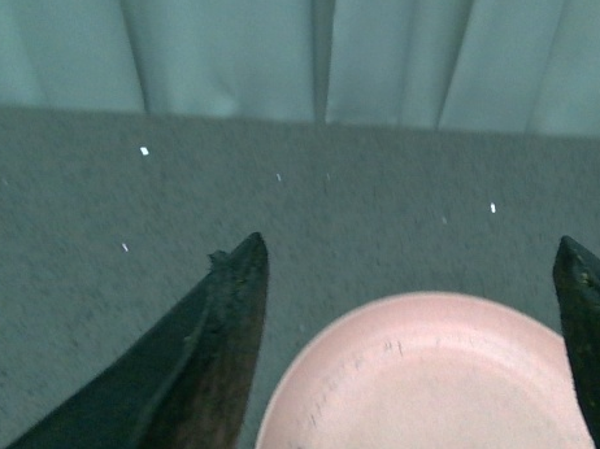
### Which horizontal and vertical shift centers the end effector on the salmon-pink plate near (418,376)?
Move 29 mm right and 226 mm down to align with the salmon-pink plate.

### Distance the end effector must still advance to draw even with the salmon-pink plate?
Roughly 142 mm ahead of the tips.

